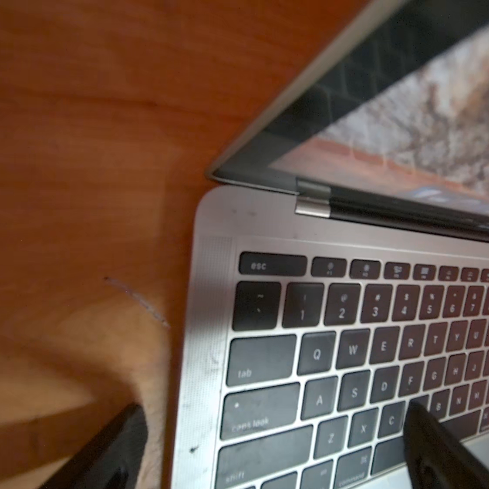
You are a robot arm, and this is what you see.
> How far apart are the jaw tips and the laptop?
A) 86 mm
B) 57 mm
A
